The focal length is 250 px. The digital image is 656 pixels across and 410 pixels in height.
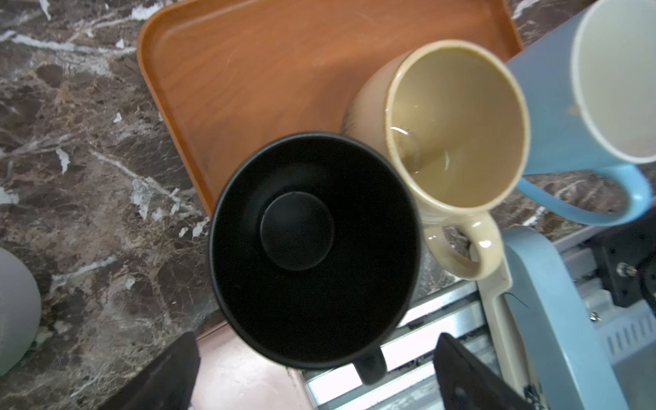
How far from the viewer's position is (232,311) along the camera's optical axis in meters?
0.09

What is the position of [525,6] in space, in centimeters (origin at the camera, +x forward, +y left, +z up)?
(25.9, -19.5, 18.5)

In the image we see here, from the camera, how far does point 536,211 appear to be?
251 millimetres

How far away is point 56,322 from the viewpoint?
16.2 cm

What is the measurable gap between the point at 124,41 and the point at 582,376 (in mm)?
393

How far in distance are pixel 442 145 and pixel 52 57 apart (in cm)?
29.1

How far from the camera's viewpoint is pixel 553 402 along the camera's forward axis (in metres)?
0.19

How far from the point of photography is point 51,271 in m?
0.16

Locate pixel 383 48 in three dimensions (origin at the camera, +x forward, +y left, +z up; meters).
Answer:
(0.219, -0.048, 0.128)

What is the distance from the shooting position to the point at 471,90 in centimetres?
15.2

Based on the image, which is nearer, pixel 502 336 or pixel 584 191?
pixel 502 336

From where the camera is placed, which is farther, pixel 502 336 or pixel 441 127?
pixel 502 336

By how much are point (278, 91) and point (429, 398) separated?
0.27 metres

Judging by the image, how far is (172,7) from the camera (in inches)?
6.77

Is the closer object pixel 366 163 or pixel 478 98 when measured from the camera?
pixel 366 163

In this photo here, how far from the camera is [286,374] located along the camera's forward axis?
0.17 meters

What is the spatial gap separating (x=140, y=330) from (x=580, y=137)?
11.53 inches

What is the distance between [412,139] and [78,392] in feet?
1.01

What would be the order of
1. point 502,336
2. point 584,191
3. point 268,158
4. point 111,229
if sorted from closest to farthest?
1. point 268,158
2. point 111,229
3. point 502,336
4. point 584,191

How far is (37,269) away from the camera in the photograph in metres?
0.16

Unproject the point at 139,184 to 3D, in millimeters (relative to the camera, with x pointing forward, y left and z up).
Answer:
(176, 141, 14)

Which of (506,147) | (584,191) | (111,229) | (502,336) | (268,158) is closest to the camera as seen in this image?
(268,158)

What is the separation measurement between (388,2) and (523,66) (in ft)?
0.42
